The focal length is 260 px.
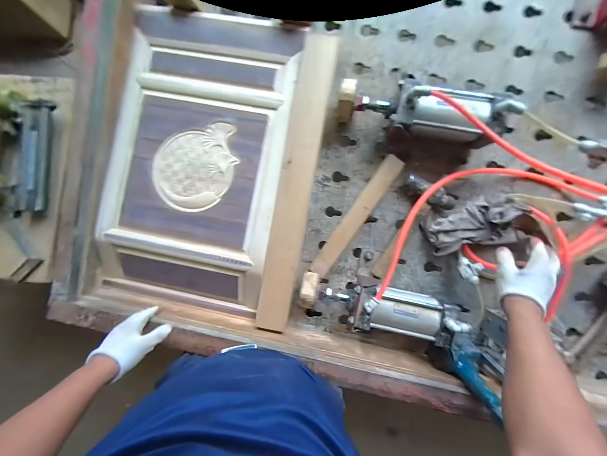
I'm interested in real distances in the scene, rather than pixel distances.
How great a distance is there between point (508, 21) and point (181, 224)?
874 millimetres

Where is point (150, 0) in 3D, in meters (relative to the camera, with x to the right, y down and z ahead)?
(-0.391, -0.581, 0.671)

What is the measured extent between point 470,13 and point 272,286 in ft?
2.544

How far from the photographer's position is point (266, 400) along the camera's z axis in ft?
0.936

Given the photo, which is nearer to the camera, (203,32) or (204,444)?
(204,444)

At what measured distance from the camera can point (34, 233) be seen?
0.591 meters

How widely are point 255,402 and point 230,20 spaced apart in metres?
0.756

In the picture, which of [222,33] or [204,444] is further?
[222,33]

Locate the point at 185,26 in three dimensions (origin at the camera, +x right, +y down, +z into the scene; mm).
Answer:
(-279, -475, 620)

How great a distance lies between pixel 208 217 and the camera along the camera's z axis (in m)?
0.602

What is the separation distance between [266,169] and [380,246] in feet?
1.095

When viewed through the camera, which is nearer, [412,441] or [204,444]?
[204,444]

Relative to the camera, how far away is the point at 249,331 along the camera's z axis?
595mm

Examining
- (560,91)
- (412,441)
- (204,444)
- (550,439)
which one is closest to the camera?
(204,444)

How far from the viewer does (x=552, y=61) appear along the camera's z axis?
588 millimetres

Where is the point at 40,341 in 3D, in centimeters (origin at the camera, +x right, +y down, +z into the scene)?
(-131.9, 56.8, 131.3)

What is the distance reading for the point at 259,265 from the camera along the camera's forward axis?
598mm

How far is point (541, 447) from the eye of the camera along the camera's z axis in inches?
11.67

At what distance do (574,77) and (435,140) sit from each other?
0.329 m

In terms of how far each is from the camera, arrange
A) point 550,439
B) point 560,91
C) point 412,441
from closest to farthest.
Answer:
point 550,439, point 560,91, point 412,441

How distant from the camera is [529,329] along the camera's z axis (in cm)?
39.2

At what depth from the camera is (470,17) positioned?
0.605 meters

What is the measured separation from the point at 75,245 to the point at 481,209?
3.019 feet
